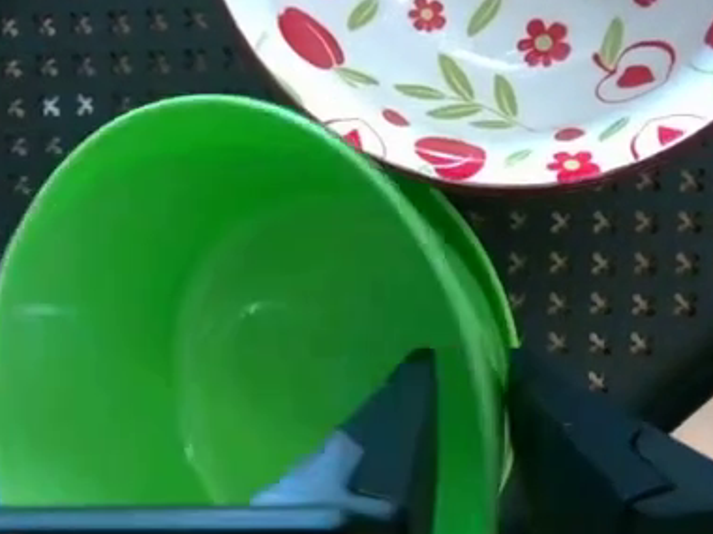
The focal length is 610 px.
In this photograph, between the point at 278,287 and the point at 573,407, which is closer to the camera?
the point at 573,407

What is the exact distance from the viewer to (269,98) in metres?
0.18

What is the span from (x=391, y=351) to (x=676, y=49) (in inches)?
3.73

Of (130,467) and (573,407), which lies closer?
(573,407)

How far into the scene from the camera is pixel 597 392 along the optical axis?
0.16 m

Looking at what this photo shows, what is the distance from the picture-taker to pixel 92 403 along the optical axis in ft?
0.50

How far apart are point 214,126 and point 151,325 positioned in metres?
0.06

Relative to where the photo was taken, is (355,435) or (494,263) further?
(494,263)

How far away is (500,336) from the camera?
11.3cm

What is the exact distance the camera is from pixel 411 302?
0.15 metres

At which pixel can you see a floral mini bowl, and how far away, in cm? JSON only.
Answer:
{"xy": [543, 57], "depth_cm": 14.6}

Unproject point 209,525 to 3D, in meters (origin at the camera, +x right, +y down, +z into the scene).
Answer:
(-0.008, 0.014, 0.035)

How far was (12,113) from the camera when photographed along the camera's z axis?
7.61 inches

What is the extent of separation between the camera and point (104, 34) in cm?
18.4

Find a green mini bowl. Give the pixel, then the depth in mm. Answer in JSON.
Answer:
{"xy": [205, 319], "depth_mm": 168}

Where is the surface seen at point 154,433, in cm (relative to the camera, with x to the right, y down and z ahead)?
(-5.2, 4.4, 16.6)

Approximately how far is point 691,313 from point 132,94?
0.17 meters

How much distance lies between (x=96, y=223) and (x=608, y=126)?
10.9cm

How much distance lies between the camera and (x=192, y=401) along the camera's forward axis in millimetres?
173
